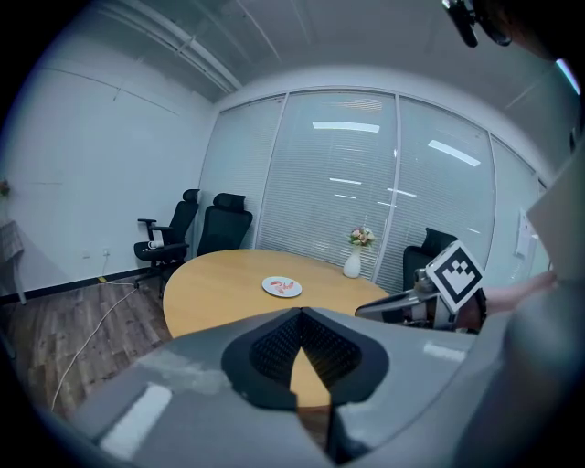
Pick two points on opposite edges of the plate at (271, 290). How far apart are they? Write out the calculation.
Real span ~ 15.3 cm
Edge pixels: (262, 287), (302, 287)
Span in pixels = 302 - 262 = 40 px
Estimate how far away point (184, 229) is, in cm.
130.3
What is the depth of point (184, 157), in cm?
136.0
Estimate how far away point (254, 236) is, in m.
1.27
